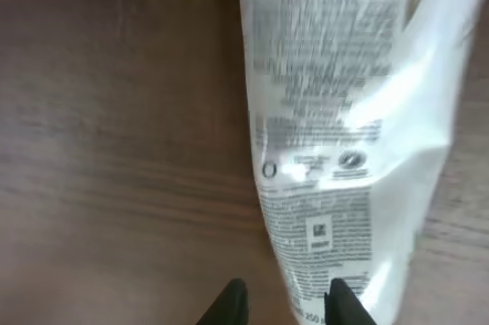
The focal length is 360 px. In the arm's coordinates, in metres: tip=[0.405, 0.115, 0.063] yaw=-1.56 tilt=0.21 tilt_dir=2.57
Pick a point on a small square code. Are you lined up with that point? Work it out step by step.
Small square code: pixel (321, 232)
Going straight down, the gripper lands at: (294, 209)
Offset right in the picture ≈ 0.010 m
Offset up in the picture ≈ -0.009 m
Picture right, in the arm's axes = (cos(yaw), sin(yaw)) = (cos(-1.56), sin(-1.56)) = (0.011, -1.000)
Picture up, in the arm's axes = (-sin(yaw), cos(yaw)) = (1.000, 0.011)
Move = offset right · picture right + offset up · picture up = 0.010 · (0.011, -1.000) + (-0.009) · (1.000, 0.011) = (-0.009, -0.010) m
Target = tip + move = (0.405, 0.115) + (-0.009, -0.010) = (0.396, 0.105) m
Length of the move = √((-0.009)² + (-0.010)²) = 0.013 m
Lined up (within 0.02 m)? 0.013 < 0.02, so yes
